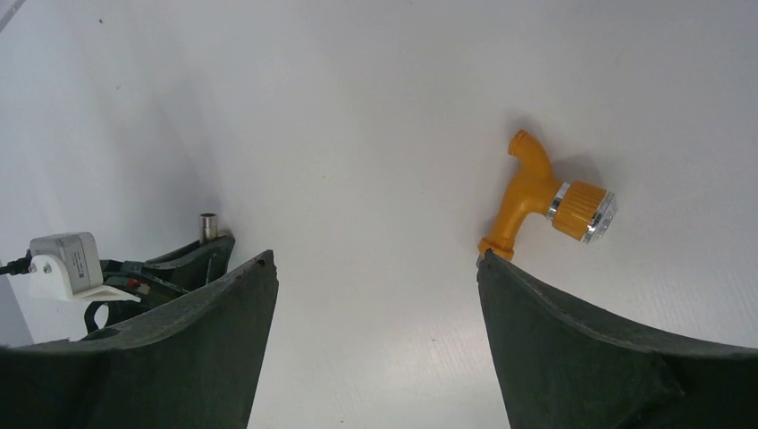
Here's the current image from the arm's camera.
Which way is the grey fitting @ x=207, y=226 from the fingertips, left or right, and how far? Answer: 18.5 centimetres left.
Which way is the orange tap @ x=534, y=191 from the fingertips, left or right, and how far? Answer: 11.0 centimetres right.
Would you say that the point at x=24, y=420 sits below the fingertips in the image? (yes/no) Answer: Yes.
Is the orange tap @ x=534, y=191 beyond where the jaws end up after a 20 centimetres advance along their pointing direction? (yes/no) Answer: No.
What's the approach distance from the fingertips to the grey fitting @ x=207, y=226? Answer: 16.8 centimetres.
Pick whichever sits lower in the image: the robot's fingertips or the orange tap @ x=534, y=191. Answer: The robot's fingertips.
